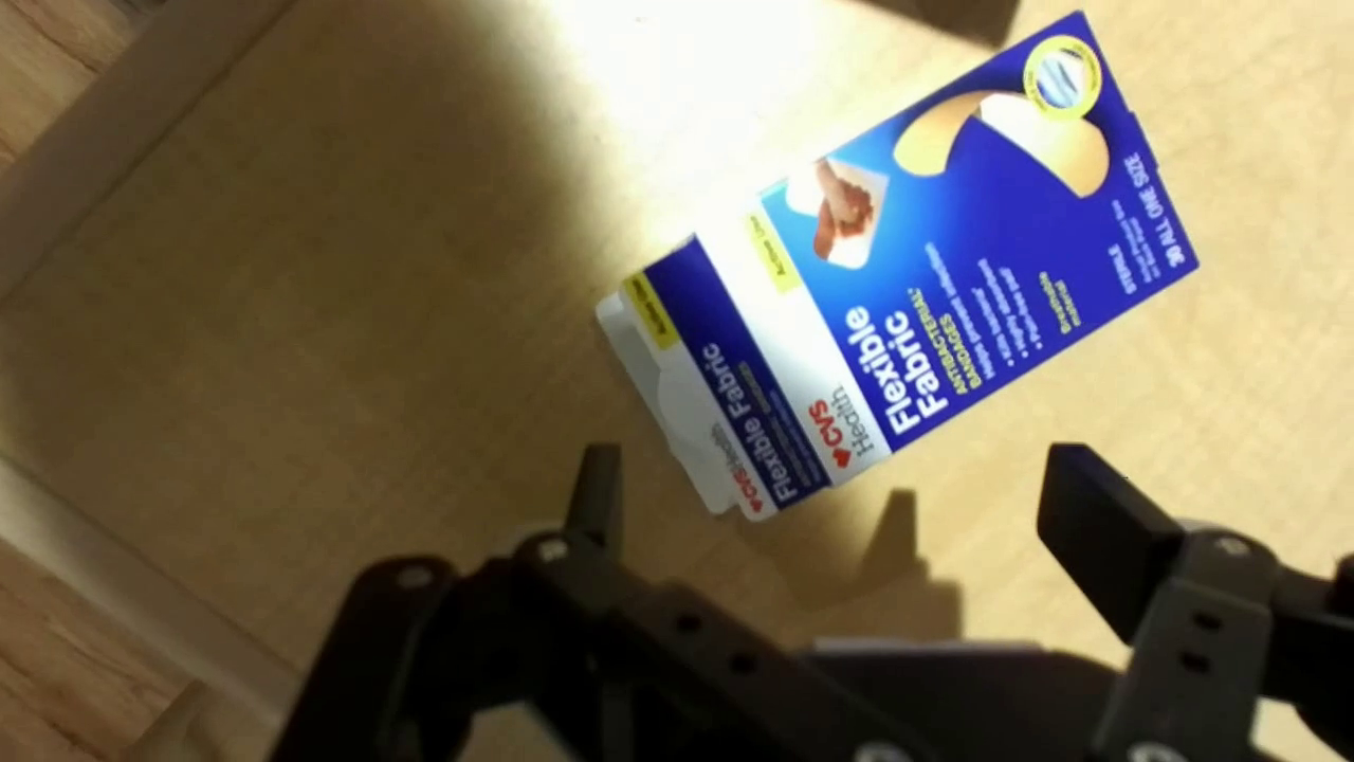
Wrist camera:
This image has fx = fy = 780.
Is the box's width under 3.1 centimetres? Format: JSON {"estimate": false}
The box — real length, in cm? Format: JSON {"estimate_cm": 13.5}
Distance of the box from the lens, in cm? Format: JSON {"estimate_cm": 18.0}
